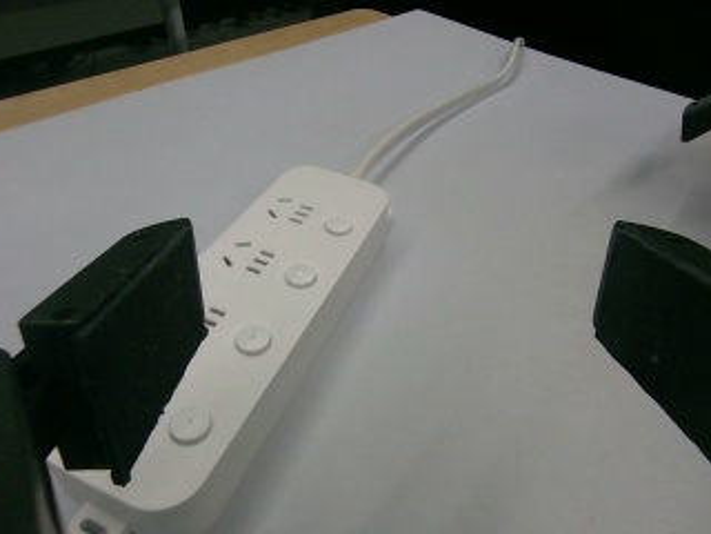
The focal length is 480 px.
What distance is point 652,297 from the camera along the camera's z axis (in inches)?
3.19

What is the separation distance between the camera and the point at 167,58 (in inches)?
20.04

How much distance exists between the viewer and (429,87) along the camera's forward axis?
47.0 cm

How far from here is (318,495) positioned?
0.190m

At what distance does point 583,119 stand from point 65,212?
0.428m

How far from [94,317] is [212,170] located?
29.8 cm

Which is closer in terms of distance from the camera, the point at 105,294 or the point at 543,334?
the point at 105,294

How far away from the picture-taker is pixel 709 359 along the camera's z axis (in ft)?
0.230

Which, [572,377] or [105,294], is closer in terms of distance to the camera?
[105,294]

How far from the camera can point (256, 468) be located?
0.196m

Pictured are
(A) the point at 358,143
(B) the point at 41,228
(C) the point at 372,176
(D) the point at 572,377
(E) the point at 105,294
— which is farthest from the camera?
(A) the point at 358,143

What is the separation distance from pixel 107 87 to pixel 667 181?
0.490 meters

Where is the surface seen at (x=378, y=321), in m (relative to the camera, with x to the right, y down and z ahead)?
(0.012, 0.029, 0.255)

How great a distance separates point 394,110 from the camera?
1.410 ft

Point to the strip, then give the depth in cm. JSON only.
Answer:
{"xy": [261, 323], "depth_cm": 21.0}

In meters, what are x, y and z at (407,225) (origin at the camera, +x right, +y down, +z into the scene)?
(0.034, -0.027, 0.313)

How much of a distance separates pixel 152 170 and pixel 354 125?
16.4 centimetres

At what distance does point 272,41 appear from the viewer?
1.841ft
